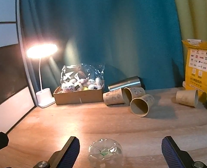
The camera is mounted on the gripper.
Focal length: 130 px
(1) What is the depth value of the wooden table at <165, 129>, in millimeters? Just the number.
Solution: 364
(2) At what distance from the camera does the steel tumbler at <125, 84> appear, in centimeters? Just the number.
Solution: 62.6
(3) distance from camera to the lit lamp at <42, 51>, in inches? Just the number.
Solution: 24.2
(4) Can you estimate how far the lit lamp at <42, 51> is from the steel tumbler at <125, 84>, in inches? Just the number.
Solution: 17.8
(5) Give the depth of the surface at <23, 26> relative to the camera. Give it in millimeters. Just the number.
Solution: 610
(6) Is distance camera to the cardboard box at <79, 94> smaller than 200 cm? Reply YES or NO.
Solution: YES
